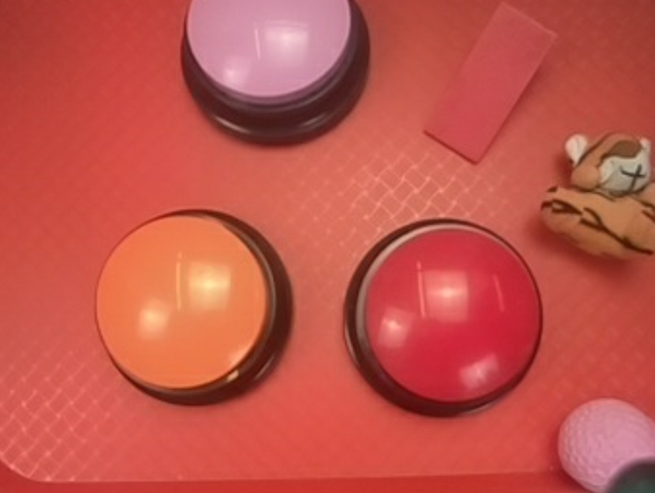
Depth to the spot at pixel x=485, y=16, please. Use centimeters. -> It's roughly 32cm from the lens.
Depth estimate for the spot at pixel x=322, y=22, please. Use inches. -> Roughly 12in.
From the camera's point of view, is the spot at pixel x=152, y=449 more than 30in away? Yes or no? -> no
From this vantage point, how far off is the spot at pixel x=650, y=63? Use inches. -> 12in, roughly.
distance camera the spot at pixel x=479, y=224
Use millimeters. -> Close to 301mm.
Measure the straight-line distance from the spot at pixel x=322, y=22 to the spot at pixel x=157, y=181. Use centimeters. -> 10cm or so.
